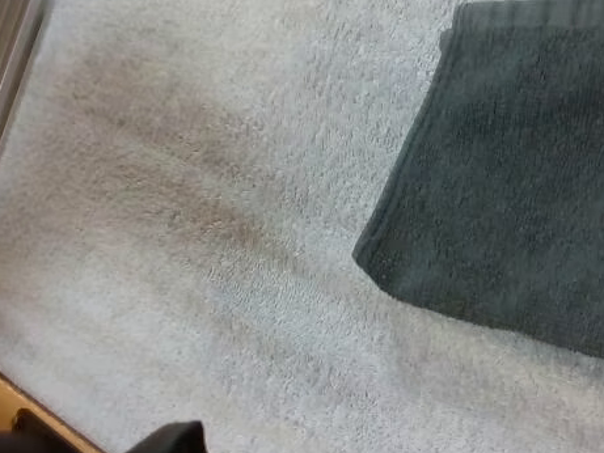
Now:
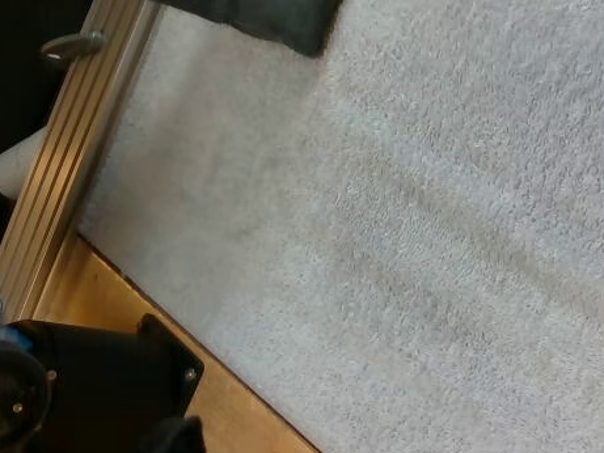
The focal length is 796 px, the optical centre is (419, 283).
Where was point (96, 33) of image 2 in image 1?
out of view
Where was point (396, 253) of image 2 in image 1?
[274, 321]
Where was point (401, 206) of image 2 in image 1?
[276, 273]
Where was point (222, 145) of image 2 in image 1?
[88, 227]
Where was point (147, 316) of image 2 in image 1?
[22, 411]
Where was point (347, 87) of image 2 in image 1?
[212, 159]
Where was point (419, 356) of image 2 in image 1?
[306, 422]
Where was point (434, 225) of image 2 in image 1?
[309, 290]
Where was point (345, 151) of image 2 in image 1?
[215, 223]
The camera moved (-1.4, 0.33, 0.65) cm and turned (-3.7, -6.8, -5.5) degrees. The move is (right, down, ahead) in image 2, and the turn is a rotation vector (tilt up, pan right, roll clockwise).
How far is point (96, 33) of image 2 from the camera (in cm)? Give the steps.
Same point in image 1: out of view, so can't triangulate
Depth ≈ 64.1 cm
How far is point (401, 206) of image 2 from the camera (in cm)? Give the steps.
Same point in image 1: (276, 273)
Lens distortion: small
Without the rotation = (276, 273) rotated by (3.7, 6.8, 5.5) degrees = (376, 213)
Shift in x = 376 - 401 = -25 px
Pixels from centre = 376 - 419 = -43 px
Depth = (focal length · move right - pixels from centre · move ahead) / shift = (796 · (-1.4) - (-43) · 0.65) / (-25) = (-1114.4 - (-27.95)) / (-25) = -1086.45 / (-25) = 43.5 cm
